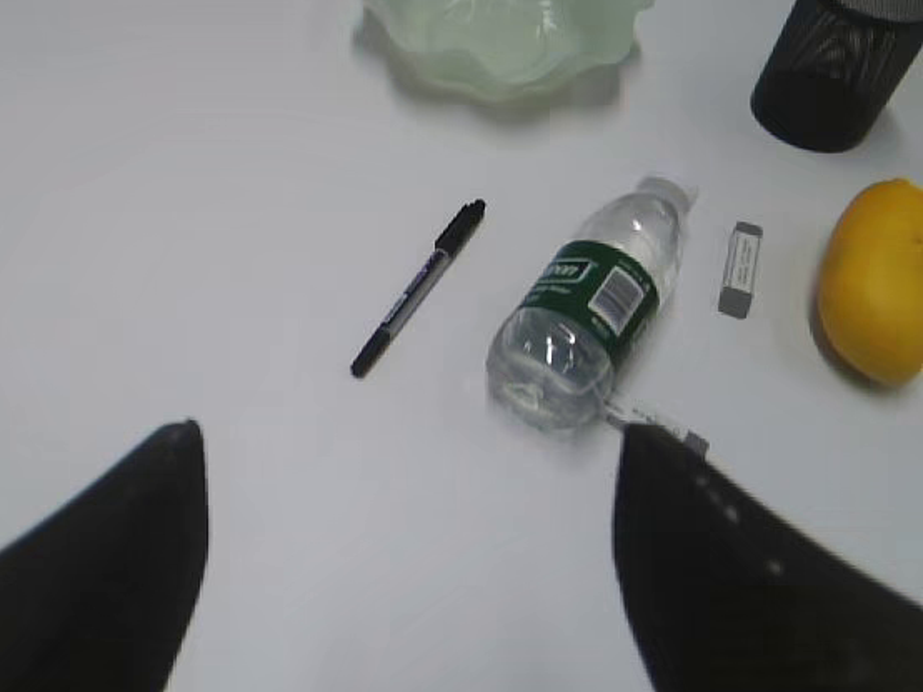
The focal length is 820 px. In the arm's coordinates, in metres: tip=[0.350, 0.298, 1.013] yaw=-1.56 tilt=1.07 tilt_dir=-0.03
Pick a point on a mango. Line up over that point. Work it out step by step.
Mango: pixel (868, 290)
Spot straight below the gripper: below the picture
Gap right in the picture ≈ 0.249 m
Gap up in the picture ≈ 0.204 m
Picture right, in the arm's axes = (cos(yaw), sin(yaw)) = (cos(-1.56), sin(-1.56)) = (0.011, -1.000)
Picture up, in the arm's axes = (-sin(yaw), cos(yaw)) = (1.000, 0.011)
Move = gap right · picture right + gap up · picture up = 0.249 · (0.011, -1.000) + 0.204 · (1.000, 0.011) = (0.207, -0.247) m
New position = tip + move = (0.350, 0.298) + (0.207, -0.247) = (0.557, 0.051) m
Distance to move = √(0.207² + (-0.247)²) = 0.322 m
Already lined up (within 0.02 m)? 0.322 ≥ 0.02, so no
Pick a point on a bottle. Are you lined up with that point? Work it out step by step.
Bottle: pixel (553, 359)
Spot straight below the gripper: below the picture
Gap right in the picture ≈ 0.086 m
Gap up in the picture ≈ 0.158 m
Picture right, in the arm's axes = (cos(yaw), sin(yaw)) = (cos(-1.56), sin(-1.56)) = (0.011, -1.000)
Picture up, in the arm's axes = (-sin(yaw), cos(yaw)) = (1.000, 0.011)
Move = gap right · picture right + gap up · picture up = 0.086 · (0.011, -1.000) + 0.158 · (1.000, 0.011) = (0.159, -0.084) m
New position = tip + move = (0.350, 0.298) + (0.159, -0.084) = (0.509, 0.214) m
Distance to move = √(0.159² + (-0.084)²) = 0.180 m
Lined up (within 0.02 m)? 0.180 ≥ 0.02, so no
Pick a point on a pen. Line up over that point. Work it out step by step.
Pen: pixel (459, 232)
Spot straight below the gripper: below the picture
Gap right in the picture ≈ 0.053 m
Gap up in the picture ≈ 0.268 m
Picture right, in the arm's axes = (cos(yaw), sin(yaw)) = (cos(-1.56), sin(-1.56)) = (0.011, -1.000)
Picture up, in the arm's axes = (-sin(yaw), cos(yaw)) = (1.000, 0.011)
Move = gap right · picture right + gap up · picture up = 0.053 · (0.011, -1.000) + 0.268 · (1.000, 0.011) = (0.269, -0.050) m
New position = tip + move = (0.350, 0.298) + (0.269, -0.050) = (0.619, 0.248) m
Distance to move = √(0.269² + (-0.050)²) = 0.274 m
Already lined up (within 0.02 m)? 0.274 ≥ 0.02, so no
